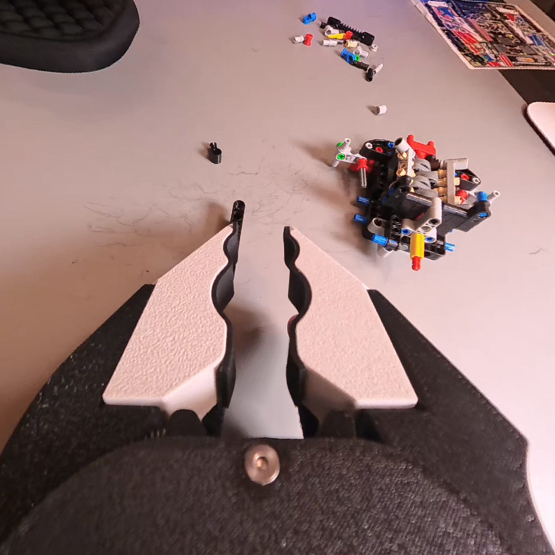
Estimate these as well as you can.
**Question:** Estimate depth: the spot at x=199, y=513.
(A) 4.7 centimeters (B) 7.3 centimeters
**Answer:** A

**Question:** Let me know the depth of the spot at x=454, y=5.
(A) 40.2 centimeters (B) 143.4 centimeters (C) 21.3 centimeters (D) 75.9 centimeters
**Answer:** A

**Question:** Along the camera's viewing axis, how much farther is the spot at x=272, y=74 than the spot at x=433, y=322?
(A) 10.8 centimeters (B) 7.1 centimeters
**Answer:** B

